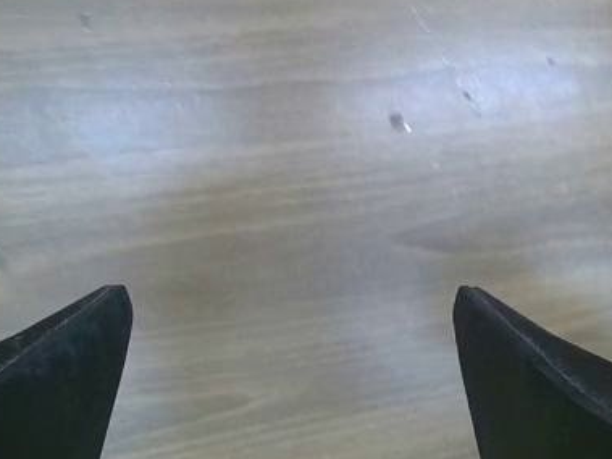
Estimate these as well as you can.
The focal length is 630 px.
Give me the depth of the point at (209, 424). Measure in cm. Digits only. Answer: 30.5
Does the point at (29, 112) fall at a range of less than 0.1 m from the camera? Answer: No
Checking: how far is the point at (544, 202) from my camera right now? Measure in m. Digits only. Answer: 0.327
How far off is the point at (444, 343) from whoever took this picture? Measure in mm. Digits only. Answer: 324
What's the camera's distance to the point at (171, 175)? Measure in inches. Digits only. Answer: 11.5
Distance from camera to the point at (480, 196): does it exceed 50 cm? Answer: No
